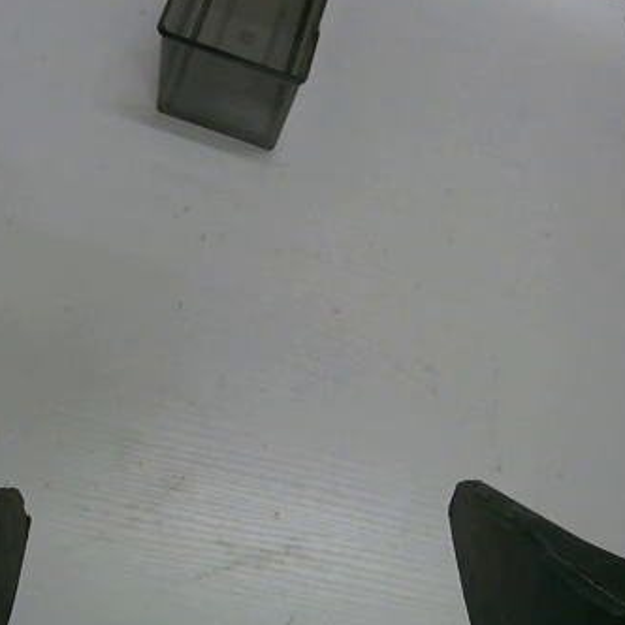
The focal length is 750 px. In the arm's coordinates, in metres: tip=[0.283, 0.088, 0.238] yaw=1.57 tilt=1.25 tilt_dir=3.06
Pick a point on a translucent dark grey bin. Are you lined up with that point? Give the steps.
Translucent dark grey bin: pixel (241, 17)
Spot straight below the gripper: (159, 608)
Gap right in the image ≈ 0.035 m
Gap up in the image ≈ 0.340 m
Image right, in the arm's axes = (cos(yaw), sin(yaw)) = (cos(1.57), sin(1.57)) = (0.001, 1.000)
Image up, in the arm's axes = (-sin(yaw), cos(yaw)) = (-1.000, 0.001)
Move = gap right × image right + gap up × image up = 0.035 × (0.001, 1.000) + 0.340 × (-1.000, 0.001) = (-0.340, 0.035) m
New position = tip + move = (0.283, 0.088) + (-0.340, 0.035) = (-0.057, 0.123) m
Distance to move = √((-0.340)² + 0.035²) = 0.342 m
Lined up (within 0.02 m)? 0.342 ≥ 0.02, so no
